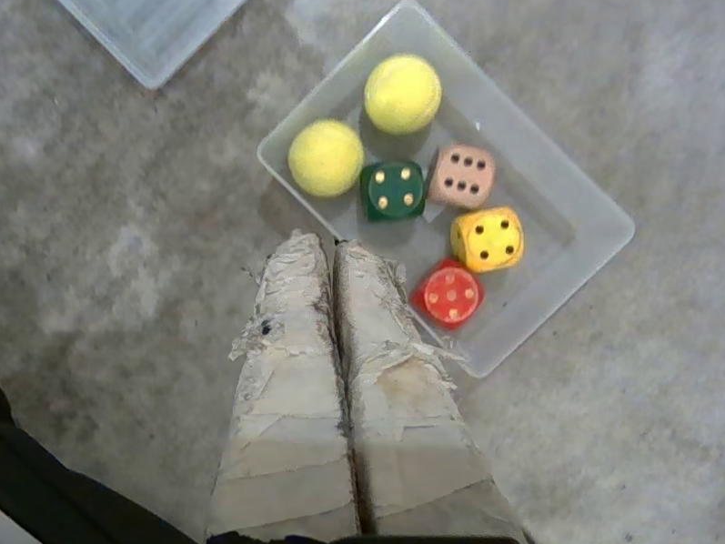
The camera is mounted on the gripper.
- Estimate how far from the lens the red die @ [448, 293] is. I need it in metres. Number only.
= 0.508
- Give me the depth of the spot at [270, 131]. I need it in metres. Number only.
= 0.546
- Measure how far the red die @ [448, 293] and the spot at [665, 348] are from each other. I need it in metres. Number only.
= 0.223
- Would you say the spot at [665, 348] sits under 0.4 m away from the camera? True or false?
= false
- Any idea how far the spot at [270, 131] is from the spot at [501, 362], in metres? Number only.
= 0.305
- How far from the camera would you say the spot at [183, 126] is, in metres? Number only.
= 0.538
- Guess how far the spot at [146, 60] is from the lens. I need it in metres. Number only.
= 0.535
- Find the depth of the spot at [501, 362]. I need it in metres. Number only.
= 0.566
